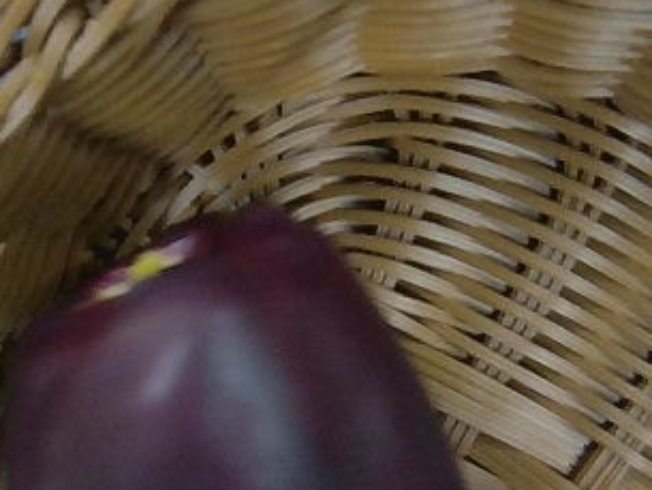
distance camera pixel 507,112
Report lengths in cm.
20.5 centimeters.

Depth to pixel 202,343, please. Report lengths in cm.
15.2 centimeters.

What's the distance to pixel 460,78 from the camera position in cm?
20.0 centimeters.

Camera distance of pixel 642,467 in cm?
21.7 centimeters.

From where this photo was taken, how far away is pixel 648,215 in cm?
21.2 centimeters.

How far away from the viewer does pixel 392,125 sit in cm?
20.0 centimeters.

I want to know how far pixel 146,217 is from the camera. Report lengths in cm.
20.0 centimeters.

